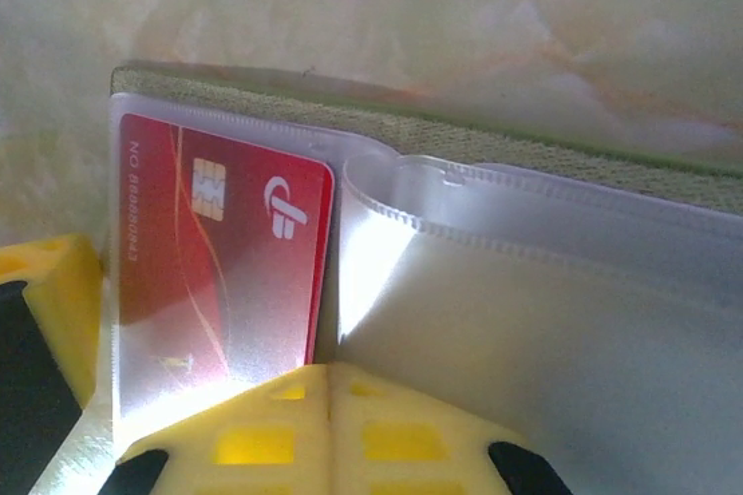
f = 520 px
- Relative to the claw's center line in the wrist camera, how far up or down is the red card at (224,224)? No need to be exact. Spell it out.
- Up by two centimetres
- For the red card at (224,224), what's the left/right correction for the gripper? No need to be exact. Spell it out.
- Left by two centimetres
